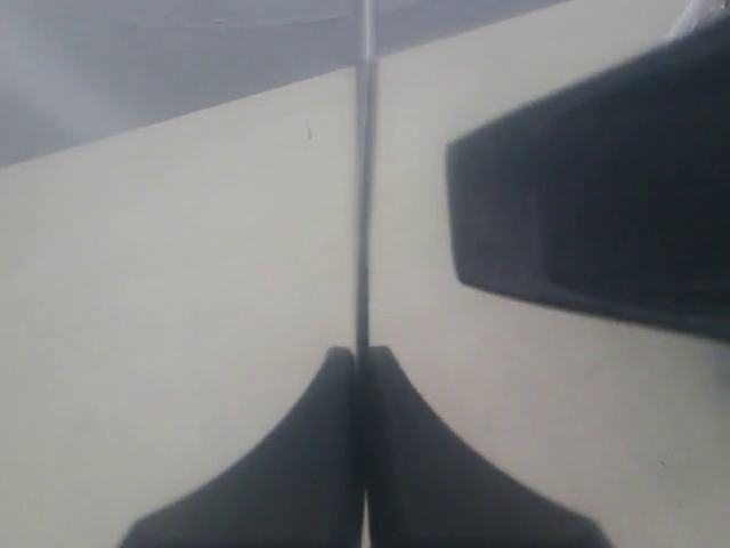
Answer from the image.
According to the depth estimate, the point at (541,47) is 23 in from the camera.
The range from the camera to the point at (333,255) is 16 in.
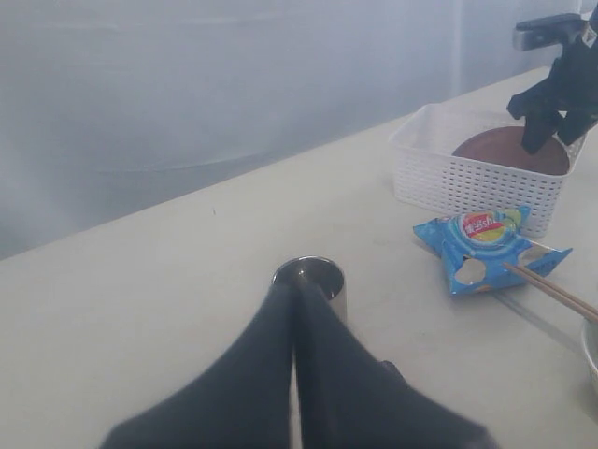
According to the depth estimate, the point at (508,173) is 20 in from the camera.
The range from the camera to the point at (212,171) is 35 in.
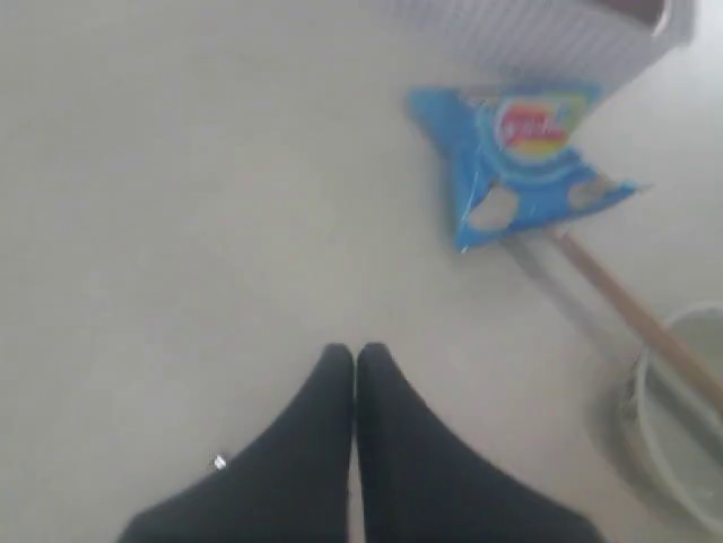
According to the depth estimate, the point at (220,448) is 11 in from the camera.
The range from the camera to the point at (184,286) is 12 in.
